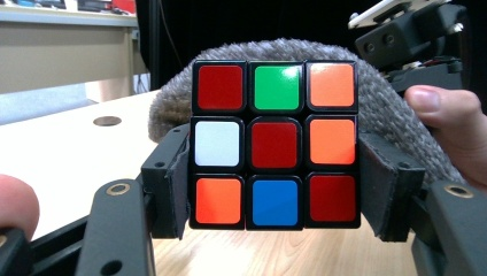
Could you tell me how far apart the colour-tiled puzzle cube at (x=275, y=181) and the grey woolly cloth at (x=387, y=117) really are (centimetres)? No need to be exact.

around 8 cm

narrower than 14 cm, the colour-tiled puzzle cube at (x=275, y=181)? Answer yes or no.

yes

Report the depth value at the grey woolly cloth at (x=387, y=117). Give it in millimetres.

around 125 mm

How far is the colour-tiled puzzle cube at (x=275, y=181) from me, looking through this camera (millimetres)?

around 90 mm

